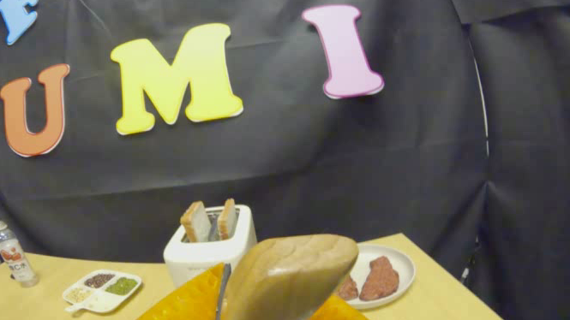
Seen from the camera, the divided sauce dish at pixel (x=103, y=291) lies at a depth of 42.5 cm.
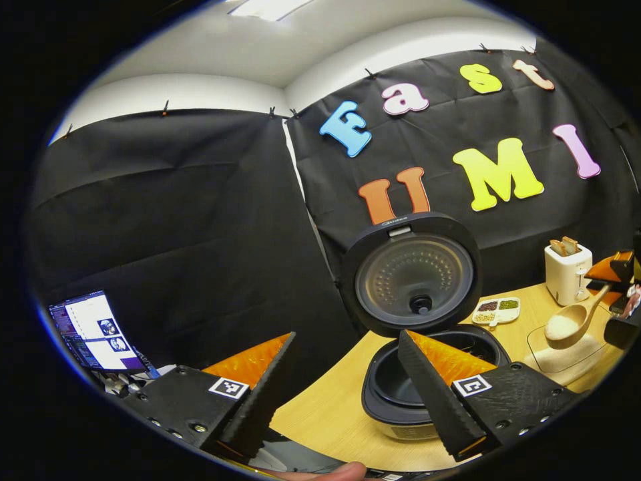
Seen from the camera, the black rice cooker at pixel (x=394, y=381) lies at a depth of 26.9 cm.
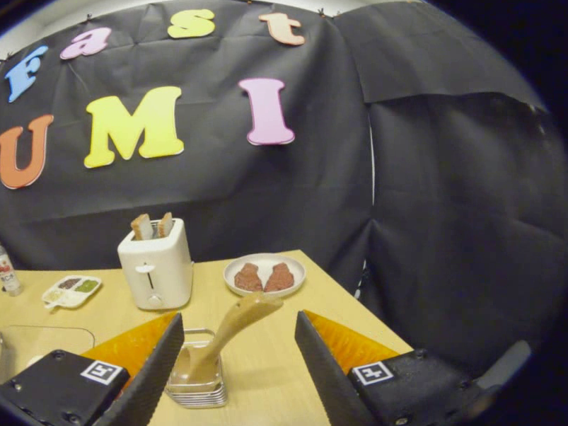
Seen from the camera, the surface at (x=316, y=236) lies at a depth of 86.4 cm.
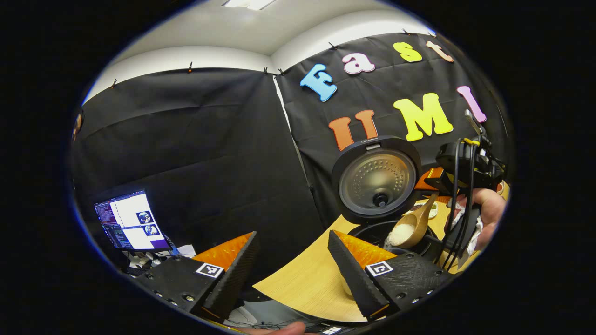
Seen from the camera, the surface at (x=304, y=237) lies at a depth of 103.6 cm.
